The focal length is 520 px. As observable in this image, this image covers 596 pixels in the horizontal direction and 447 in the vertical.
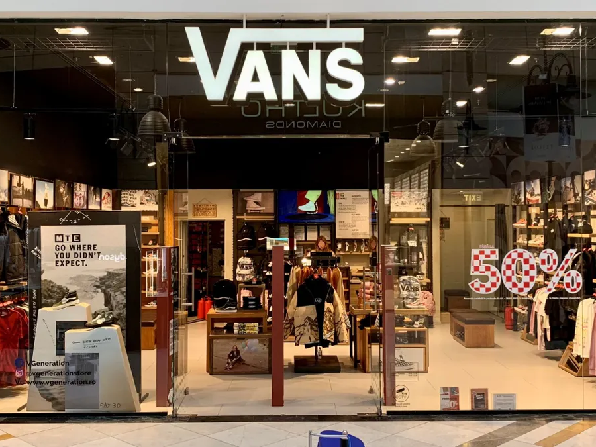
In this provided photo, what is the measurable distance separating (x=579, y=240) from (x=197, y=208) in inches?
255

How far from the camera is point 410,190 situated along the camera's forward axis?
4.87 metres

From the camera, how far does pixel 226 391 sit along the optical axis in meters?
5.59

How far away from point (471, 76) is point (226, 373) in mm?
4254

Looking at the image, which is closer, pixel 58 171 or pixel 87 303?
pixel 87 303

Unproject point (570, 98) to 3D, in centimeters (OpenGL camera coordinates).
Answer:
(255, 117, -482)

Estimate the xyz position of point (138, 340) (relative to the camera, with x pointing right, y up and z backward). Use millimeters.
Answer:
(-1466, -1075, -4895)

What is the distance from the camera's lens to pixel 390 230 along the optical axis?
4.94m

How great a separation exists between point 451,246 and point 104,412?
3485 mm

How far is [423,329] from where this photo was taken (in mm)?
4864

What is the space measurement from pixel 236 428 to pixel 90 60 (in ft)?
11.7

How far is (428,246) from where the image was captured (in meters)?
4.81

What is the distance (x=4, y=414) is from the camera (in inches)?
187

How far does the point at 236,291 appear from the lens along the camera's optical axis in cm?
672

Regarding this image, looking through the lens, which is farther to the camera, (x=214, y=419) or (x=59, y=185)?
(x=59, y=185)

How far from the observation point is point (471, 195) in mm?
4824

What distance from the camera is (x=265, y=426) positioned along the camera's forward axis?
14.5ft

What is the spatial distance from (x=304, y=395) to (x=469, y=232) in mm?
2324

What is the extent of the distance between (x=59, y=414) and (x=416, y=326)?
334cm

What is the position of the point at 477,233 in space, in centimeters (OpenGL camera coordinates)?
(166, -9, -479)

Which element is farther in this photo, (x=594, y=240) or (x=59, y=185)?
(x=59, y=185)
